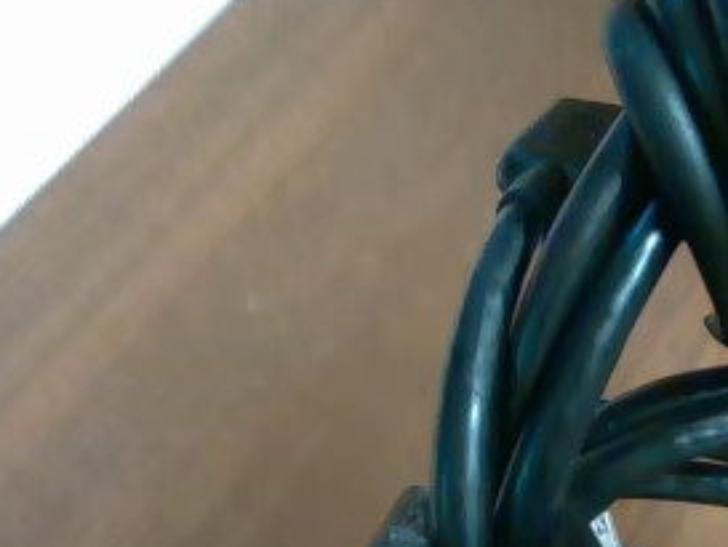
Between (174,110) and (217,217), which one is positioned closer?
(217,217)

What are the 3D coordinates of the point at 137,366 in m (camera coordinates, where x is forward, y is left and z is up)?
(0.474, 0.114, -0.047)

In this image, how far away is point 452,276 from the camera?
16.99 inches

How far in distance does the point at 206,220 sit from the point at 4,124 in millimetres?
140

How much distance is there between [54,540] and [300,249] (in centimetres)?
17.9

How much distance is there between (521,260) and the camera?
90mm

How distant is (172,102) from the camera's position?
579mm

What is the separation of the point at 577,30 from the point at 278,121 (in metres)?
0.187

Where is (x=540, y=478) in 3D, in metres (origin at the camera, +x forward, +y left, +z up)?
(0.084, -0.017, -0.020)

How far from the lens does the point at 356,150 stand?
50.0 cm

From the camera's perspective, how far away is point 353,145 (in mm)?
503

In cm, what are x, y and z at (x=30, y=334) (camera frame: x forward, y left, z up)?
(51.3, 18.0, -3.3)

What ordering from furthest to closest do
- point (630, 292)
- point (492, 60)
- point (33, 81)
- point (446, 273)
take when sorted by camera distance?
point (33, 81) → point (492, 60) → point (446, 273) → point (630, 292)

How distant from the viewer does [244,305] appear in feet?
1.539

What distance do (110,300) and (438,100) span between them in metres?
0.214

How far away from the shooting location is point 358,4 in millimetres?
570

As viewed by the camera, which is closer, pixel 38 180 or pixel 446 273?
pixel 446 273

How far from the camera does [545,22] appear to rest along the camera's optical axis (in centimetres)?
50.2

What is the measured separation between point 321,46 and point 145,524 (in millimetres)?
302

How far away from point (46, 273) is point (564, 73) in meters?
0.319

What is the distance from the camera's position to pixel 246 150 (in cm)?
53.2

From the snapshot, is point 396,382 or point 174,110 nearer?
point 396,382

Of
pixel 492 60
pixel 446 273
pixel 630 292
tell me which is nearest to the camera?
pixel 630 292
